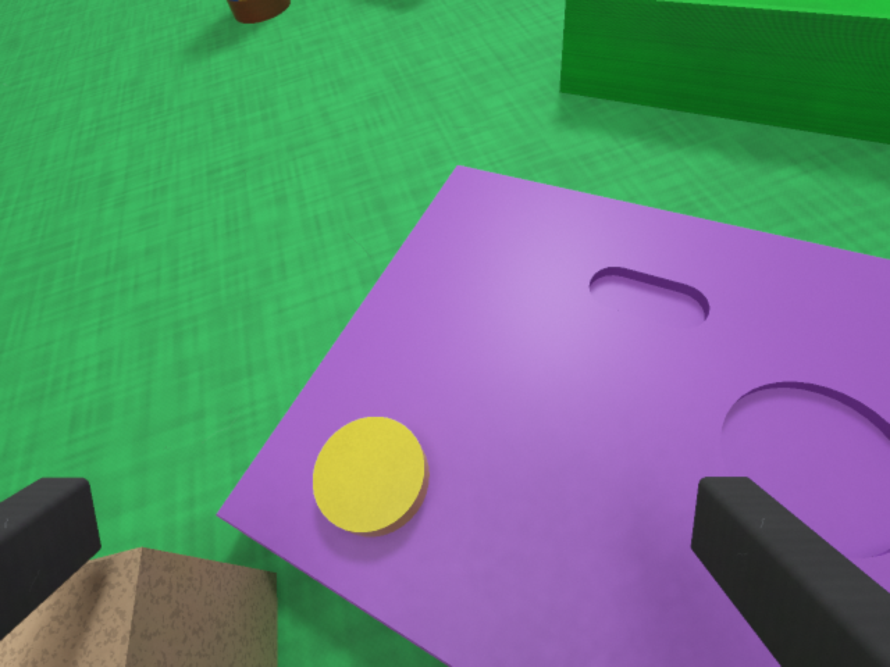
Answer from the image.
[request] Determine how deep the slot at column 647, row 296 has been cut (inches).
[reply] 0.2
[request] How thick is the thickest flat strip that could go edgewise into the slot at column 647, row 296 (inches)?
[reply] 0.7
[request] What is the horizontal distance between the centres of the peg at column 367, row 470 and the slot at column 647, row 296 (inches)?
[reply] 4.1
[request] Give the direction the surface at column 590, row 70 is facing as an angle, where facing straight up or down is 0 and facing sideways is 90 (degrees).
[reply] 90
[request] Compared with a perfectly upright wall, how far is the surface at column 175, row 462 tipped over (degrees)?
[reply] 90
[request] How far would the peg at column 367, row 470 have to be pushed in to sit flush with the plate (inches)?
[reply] 0.3
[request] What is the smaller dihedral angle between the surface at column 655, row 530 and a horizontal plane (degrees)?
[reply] 0
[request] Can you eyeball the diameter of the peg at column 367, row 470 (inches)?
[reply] 1.3
